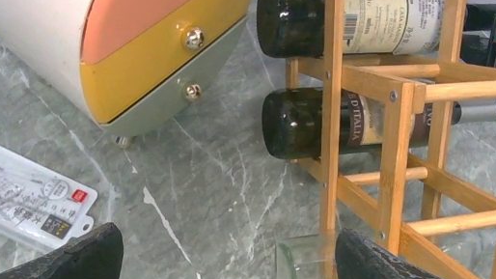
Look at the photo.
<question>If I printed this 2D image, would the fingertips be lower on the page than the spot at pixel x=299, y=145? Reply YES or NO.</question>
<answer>YES.</answer>
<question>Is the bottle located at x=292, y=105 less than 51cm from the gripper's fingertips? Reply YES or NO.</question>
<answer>YES</answer>
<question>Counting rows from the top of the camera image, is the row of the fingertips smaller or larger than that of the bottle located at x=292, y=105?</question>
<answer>The row number is larger for the fingertips.</answer>
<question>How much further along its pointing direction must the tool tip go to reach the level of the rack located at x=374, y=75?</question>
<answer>About 18.0cm, forward only.</answer>
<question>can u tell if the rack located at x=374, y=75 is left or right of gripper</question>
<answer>Easy: right.</answer>
